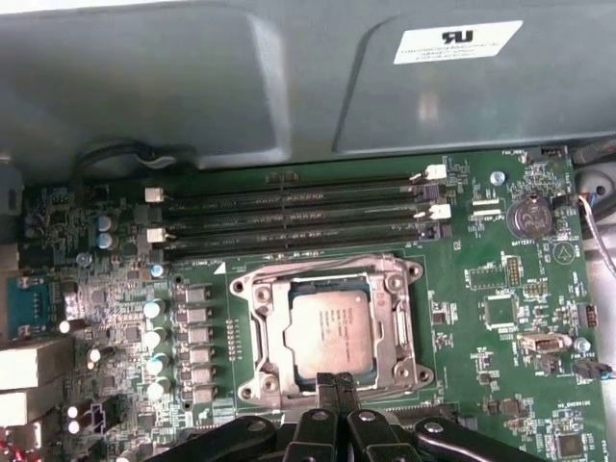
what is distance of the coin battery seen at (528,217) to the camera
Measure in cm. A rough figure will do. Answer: 20 cm.
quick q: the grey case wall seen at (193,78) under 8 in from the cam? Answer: Yes.
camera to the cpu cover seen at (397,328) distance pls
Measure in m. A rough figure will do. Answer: 0.20 m.
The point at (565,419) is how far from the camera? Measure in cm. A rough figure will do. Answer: 20 cm.
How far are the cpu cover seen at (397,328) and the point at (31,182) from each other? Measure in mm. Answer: 206 mm.
